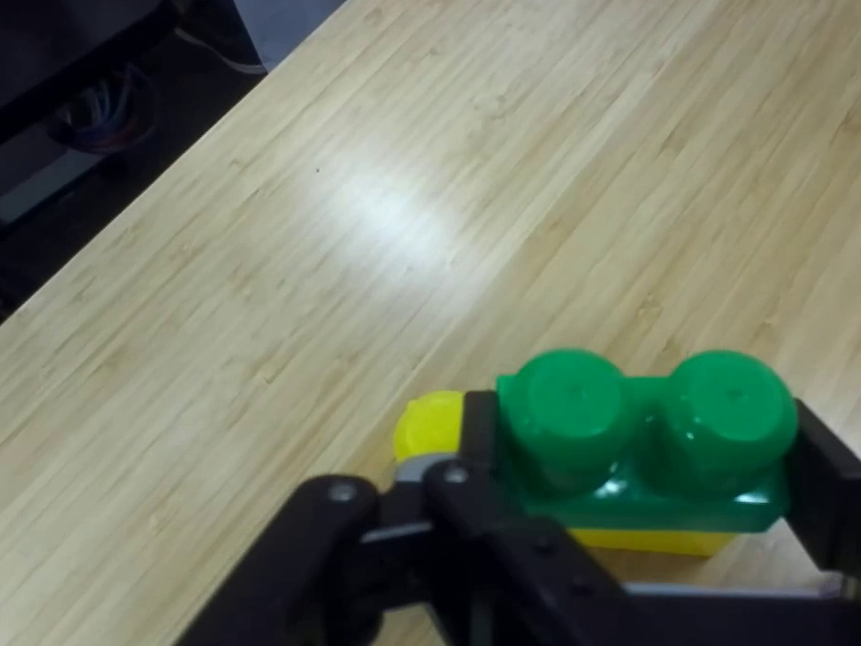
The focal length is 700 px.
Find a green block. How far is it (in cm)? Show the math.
Pixel: (633, 451)
Edges: (501, 439), (791, 441)
Apparent size = √((791 - 501)² + (441 - 439)²) = 290 px
Real size ≈ 5.5 cm
Distance = focal length × real size / apparent size = 700 × 5.5 / 290 = 13.3 cm
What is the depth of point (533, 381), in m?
0.14
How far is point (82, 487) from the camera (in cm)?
24.5
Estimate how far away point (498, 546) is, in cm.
9.4
